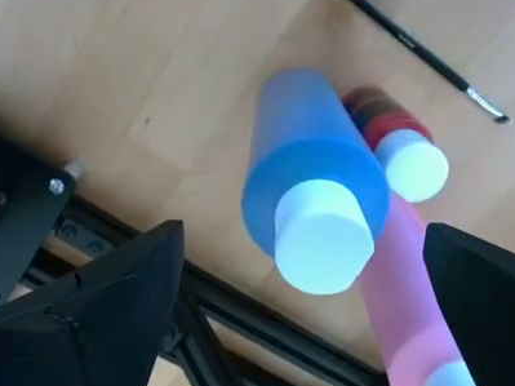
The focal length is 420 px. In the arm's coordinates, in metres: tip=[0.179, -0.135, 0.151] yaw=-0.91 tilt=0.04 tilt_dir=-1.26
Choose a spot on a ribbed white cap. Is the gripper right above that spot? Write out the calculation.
Ribbed white cap: pixel (325, 244)
Spot straight below the gripper: (300, 229)
Gap right in the picture ~ 0.008 m
Gap up in the picture ~ -0.005 m
Picture right, in the arm's axes = (cos(yaw), sin(yaw)) = (cos(-0.91), sin(-0.91)) = (0.614, -0.790)
Picture up, in the arm's axes = (-sin(yaw), cos(yaw)) = (0.790, 0.614)
Move = gap right * picture right + gap up * picture up = 0.008 * (0.614, -0.790) + (-0.005) * (0.790, 0.614) = (0.001, -0.009) m
New position = tip + move = (0.179, -0.135) + (0.001, -0.009) = (0.180, -0.144) m
Length of the move = sqrt(0.001**2 + (-0.009)**2) = 0.009 m
Lined up (within 0.02 m)? 0.009 < 0.02, so yes
